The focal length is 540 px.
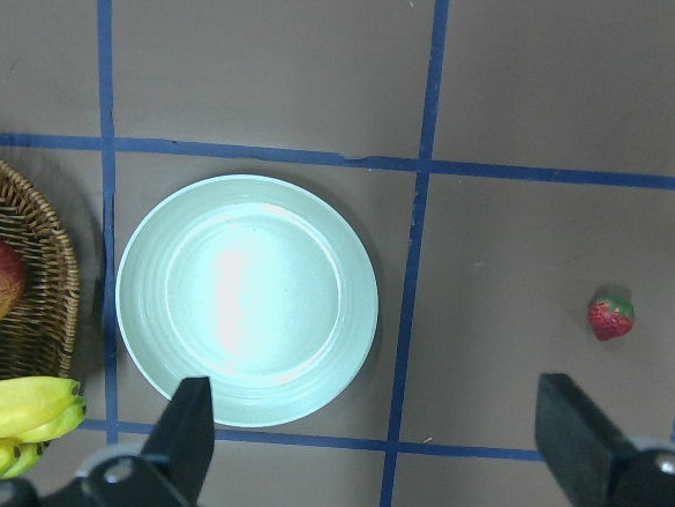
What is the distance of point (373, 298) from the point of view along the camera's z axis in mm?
407

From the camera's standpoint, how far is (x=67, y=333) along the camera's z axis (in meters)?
0.397

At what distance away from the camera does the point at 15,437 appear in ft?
1.227

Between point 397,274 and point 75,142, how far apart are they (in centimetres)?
26.5

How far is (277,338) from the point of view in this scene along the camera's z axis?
0.430 meters

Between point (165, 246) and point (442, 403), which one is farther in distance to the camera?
point (442, 403)

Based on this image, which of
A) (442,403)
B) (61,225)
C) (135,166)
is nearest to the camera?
(61,225)

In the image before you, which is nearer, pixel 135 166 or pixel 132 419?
pixel 135 166

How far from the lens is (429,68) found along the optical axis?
394mm

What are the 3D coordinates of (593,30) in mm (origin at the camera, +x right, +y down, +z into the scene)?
(184, -160, 388)

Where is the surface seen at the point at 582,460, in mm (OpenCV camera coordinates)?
(54, 46, 119)

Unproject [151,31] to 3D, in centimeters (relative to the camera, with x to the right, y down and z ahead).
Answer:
(-13.4, -16.0, 38.9)

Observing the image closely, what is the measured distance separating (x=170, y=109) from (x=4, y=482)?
1.135ft

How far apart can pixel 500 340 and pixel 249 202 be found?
0.228 m

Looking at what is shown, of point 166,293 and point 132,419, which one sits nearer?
point 166,293

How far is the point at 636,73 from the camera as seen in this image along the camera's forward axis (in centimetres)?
39.5

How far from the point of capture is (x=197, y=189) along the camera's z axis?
1.281 ft

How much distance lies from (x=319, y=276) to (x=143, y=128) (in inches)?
6.77

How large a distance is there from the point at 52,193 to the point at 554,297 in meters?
0.400

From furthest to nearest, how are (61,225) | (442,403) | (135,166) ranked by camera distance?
(442,403) > (135,166) > (61,225)

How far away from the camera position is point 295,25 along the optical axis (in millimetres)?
388

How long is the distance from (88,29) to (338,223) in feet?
0.750

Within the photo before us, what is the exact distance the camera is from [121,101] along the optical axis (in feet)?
1.310
